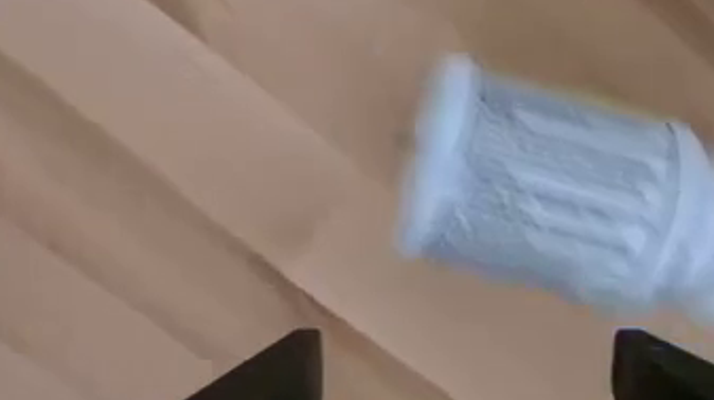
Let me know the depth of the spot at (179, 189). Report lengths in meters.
~0.221 m
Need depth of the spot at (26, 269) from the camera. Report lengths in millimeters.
~242 mm
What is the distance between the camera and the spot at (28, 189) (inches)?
~9.1 in
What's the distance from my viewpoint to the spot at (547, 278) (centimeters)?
~15.7 cm
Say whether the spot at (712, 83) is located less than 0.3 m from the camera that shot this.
yep
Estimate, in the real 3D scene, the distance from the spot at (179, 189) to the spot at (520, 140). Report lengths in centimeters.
~11.7 cm
